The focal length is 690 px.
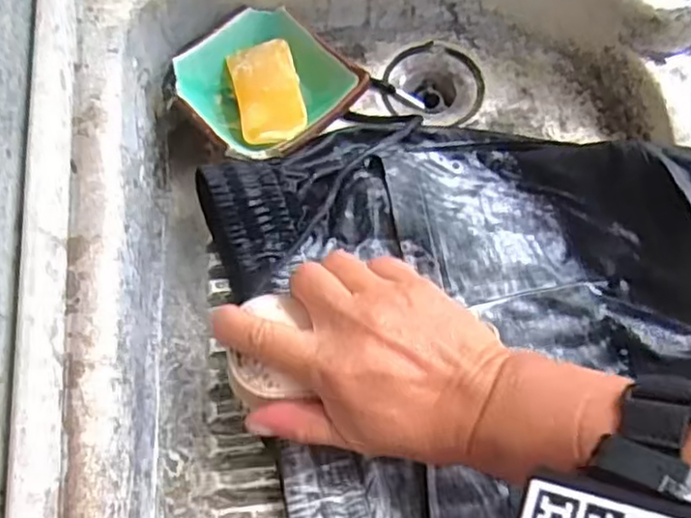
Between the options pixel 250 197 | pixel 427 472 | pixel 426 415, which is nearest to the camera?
pixel 426 415

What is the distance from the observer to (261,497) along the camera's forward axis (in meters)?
0.35

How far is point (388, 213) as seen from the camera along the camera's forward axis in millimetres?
398

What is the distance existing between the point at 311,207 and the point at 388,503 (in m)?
0.17

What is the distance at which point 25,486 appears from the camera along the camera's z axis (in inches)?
11.65

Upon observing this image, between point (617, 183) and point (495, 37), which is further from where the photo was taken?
point (495, 37)

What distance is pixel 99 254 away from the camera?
355 mm

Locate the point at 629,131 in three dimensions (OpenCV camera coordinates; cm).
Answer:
(18.0, -8.1, 44.9)

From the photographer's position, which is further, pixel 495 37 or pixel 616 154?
pixel 495 37

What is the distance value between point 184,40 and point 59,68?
3.82 inches

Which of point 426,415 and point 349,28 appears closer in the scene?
point 426,415

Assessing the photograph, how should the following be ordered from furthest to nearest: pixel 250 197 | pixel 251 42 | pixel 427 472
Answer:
pixel 251 42, pixel 250 197, pixel 427 472

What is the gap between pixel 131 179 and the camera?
394mm

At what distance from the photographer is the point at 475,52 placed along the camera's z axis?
19.03 inches

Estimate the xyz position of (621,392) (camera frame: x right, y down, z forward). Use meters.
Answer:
(0.105, 0.051, 0.271)

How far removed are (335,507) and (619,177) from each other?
0.23 metres

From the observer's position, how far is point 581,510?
0.23m

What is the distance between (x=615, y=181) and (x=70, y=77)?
1.019ft

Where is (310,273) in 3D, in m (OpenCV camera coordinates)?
(-0.017, 0.007, 0.333)

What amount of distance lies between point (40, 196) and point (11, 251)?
32mm

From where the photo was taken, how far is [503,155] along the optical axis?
417 mm

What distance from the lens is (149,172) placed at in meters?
0.43

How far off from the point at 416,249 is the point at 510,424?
0.440 feet
